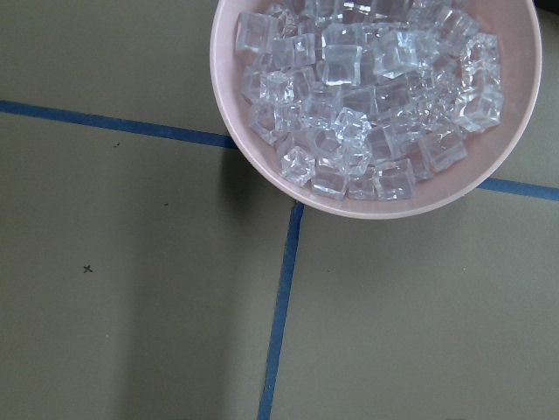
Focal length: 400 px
camera-to-point at 237,365 distance:
0.347 meters
measured depth of the point at 119,356:
0.349 meters
the point at 532,42 distance from lens:
0.260 meters
viewer distance to the point at 273,327:
0.347 meters
